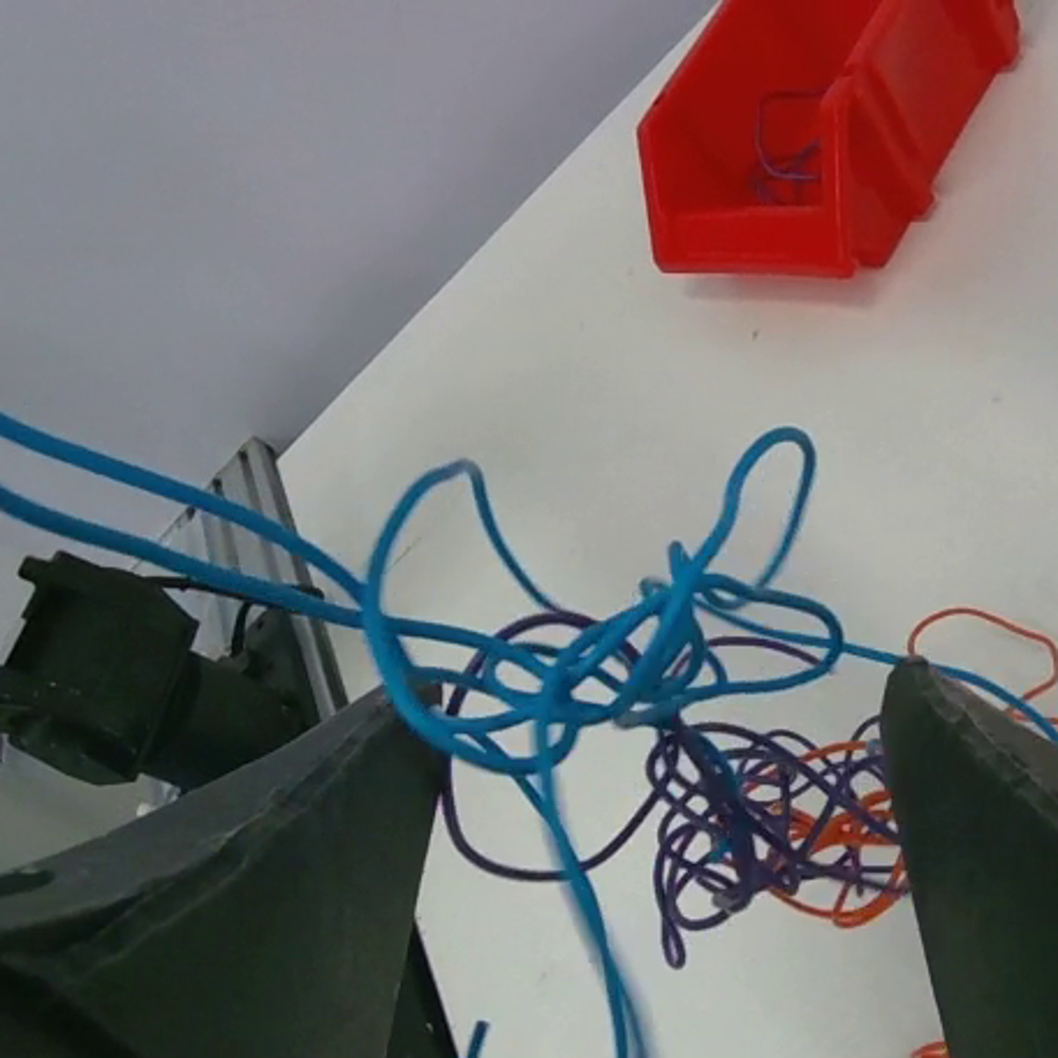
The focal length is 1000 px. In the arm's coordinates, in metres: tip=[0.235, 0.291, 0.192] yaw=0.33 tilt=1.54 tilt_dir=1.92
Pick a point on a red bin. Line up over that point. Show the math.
Red bin: pixel (797, 79)
Where the gripper would land: (1047, 962)
Offset right in the image ~ -0.016 m
Offset up in the image ~ 0.419 m
Image right, in the arm's axes = (cos(yaw), sin(yaw)) = (cos(0.33), sin(0.33)) = (0.946, 0.324)
Image up, in the arm's axes = (-sin(yaw), cos(yaw)) = (-0.324, 0.946)
Move = offset right * image right + offset up * image up = -0.016 * (0.946, 0.324) + 0.419 * (-0.324, 0.946) = (-0.151, 0.391) m
New position = tip + move = (0.235, 0.291) + (-0.151, 0.391) = (0.084, 0.682) m
Length of the move = sqrt((-0.151)**2 + 0.391**2) = 0.419 m
Lined up before moving (within 0.02 m)? 0.419 >= 0.02, so no
